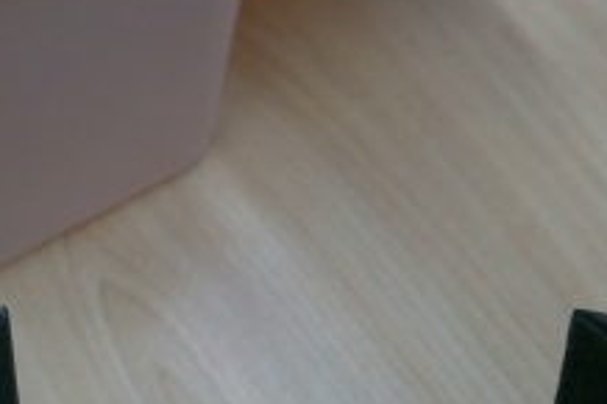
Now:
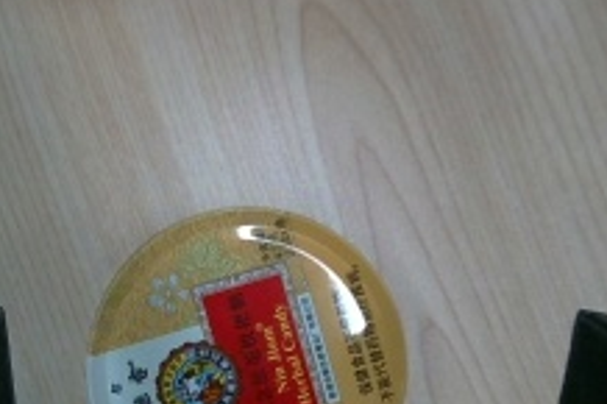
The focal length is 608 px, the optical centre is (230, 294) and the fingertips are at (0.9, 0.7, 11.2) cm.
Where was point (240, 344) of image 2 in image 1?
out of view
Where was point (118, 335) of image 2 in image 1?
out of view
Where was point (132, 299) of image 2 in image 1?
out of view
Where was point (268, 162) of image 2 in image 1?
[97, 403]
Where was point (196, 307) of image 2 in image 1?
out of view
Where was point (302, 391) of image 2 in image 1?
out of view
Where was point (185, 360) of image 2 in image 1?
out of view
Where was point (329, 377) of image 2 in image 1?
out of view
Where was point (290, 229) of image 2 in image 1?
out of view
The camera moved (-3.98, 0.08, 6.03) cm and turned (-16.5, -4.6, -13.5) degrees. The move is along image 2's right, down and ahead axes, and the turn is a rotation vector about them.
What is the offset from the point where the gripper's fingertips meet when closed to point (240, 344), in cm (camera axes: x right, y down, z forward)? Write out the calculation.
Match in image 1: out of view, so can't triangulate
Depth by eye ≈ 13.2 cm
Right of the camera = (x - centre x) · depth / focal length = (240 - 230) · 13.2 / 608 = 0.2 cm
Down from the camera = (y - centre y) · depth / focal length = (344 - 294) · 13.2 / 608 = 1.1 cm
From the fingertips = (right, down, depth) - fingertips = (0.2, 1.1, 13.2) - (0.9, 0.7, 11.2) = (-0.7, 0.4, 2.0) cm
Between the fingers? no
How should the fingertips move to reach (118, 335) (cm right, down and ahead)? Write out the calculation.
Match in image 1: out of view, so can't triangulate
Depth by eye ≈ 13.1 cm
Right of the camera = (x - centre x) · depth / focal length = (118 - 230) · 13.1 / 608 = -2.4 cm
Down from the camera = (y - centre y) · depth / focal length = (335 - 294) · 13.1 / 608 = 0.9 cm
From the fingertips = (right, down, depth) - fingertips = (-2.4, 0.9, 13.1) - (0.9, 0.7, 11.2) = (-3.3, 0.2, 1.9) cm
Between the fingers? no
